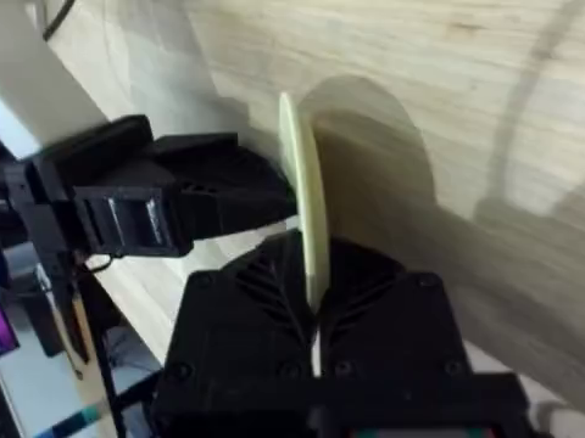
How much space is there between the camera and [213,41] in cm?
26.5

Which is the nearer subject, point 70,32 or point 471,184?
point 471,184

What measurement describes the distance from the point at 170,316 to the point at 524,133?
460mm

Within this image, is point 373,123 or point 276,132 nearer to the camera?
point 373,123

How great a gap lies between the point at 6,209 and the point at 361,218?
0.196 meters

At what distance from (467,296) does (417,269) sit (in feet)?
0.083

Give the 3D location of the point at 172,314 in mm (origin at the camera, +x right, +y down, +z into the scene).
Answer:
(-136, 109, 515)

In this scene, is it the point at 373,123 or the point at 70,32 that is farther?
the point at 70,32

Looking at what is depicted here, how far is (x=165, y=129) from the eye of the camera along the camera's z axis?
14.15 inches

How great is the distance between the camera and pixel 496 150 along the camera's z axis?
15.3 cm

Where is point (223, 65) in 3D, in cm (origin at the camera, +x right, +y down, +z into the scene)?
(-4.1, -9.2, 26.6)

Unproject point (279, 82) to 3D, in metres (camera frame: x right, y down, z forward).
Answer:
(-0.007, -0.072, 0.232)

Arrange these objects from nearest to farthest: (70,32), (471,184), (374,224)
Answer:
(471,184)
(374,224)
(70,32)

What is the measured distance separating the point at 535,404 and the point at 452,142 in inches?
4.38

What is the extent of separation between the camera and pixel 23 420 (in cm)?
276.7

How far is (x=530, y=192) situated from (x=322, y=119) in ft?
0.337

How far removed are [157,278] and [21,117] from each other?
309 millimetres

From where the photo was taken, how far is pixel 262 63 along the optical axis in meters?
0.238

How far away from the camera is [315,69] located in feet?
0.686

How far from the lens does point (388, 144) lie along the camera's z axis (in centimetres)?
19.0

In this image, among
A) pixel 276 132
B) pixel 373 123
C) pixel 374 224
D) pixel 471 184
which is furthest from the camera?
pixel 276 132

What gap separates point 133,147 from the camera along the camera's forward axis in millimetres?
258

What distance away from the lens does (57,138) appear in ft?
0.776
